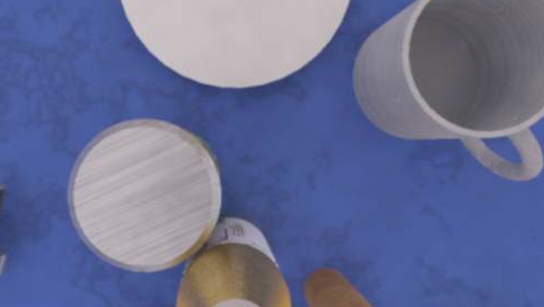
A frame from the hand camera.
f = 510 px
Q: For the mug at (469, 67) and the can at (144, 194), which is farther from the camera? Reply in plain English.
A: Of the mug at (469, 67) and the can at (144, 194), the one sitting further away is the mug.
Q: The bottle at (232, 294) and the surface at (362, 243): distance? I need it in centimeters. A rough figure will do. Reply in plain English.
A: The distance from the bottle at (232, 294) to the surface at (362, 243) is 17 cm.
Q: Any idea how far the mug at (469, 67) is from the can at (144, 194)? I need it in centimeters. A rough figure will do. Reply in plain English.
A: A string stretched from the mug at (469, 67) to the can at (144, 194) would measure 24 cm.
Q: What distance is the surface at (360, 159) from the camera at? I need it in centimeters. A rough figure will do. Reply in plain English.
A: The picture puts the surface at (360, 159) at a depth of 36 cm.
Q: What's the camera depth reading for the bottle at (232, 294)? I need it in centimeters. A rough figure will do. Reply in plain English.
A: The bottle at (232, 294) appears at a camera distance of 21 cm.
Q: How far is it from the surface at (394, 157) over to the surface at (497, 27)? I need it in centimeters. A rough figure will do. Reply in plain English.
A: Between the surface at (394, 157) and the surface at (497, 27), the distance is 10 cm.
